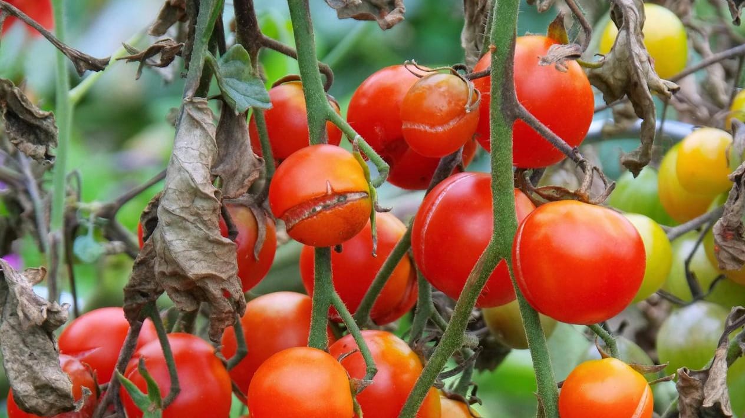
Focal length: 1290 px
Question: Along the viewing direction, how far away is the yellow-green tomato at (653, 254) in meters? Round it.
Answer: 0.55 m

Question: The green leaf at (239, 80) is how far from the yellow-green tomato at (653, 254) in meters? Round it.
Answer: 0.22 m

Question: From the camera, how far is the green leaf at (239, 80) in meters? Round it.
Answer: 0.42 m

